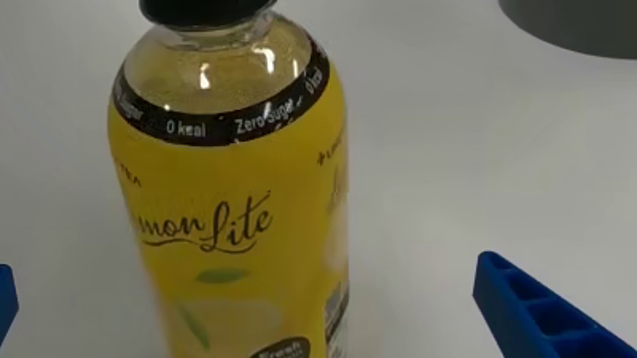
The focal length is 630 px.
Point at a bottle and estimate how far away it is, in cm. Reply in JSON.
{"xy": [230, 218], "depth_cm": 14.5}
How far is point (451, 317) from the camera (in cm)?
27.6
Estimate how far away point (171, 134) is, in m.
0.14
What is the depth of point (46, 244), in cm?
32.8
